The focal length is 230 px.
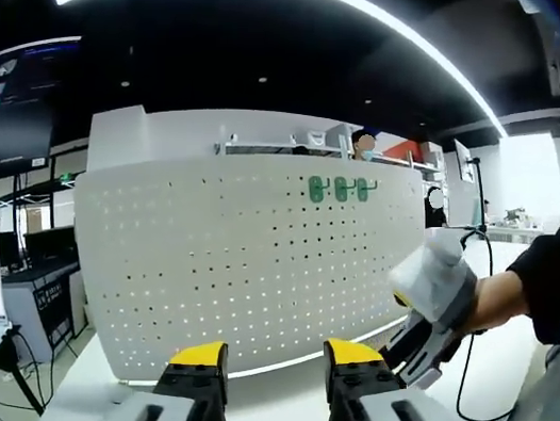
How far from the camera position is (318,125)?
11.118 ft

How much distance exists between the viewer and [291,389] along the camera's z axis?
10.85 inches

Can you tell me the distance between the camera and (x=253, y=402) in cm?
24.7

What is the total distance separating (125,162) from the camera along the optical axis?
2224 mm

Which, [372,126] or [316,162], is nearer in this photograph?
[316,162]

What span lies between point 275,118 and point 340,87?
1044 mm

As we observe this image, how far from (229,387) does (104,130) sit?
122.48 inches

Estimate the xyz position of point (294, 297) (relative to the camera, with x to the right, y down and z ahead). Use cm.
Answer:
(2.5, 14.4, 35.5)

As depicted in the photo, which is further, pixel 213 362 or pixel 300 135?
pixel 300 135

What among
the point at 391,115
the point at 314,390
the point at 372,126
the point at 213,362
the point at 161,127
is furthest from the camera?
the point at 372,126

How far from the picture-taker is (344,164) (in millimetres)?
399

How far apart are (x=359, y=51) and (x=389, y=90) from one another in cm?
93.3

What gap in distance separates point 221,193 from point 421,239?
47.0cm

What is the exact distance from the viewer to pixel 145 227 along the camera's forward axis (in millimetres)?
283

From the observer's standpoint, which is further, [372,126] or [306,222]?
[372,126]

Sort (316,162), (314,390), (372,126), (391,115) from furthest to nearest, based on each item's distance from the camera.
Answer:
(372,126) > (391,115) > (316,162) > (314,390)

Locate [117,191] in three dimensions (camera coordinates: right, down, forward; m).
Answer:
(-0.238, -0.036, 0.269)

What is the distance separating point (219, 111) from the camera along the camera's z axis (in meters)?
2.844

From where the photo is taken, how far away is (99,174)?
259 mm

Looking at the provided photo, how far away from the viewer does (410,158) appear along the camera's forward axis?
318.7cm

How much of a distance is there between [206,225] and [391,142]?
452.8 centimetres

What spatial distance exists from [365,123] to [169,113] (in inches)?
121.79

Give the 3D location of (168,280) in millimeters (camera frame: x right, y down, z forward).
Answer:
(-163, 100, 290)
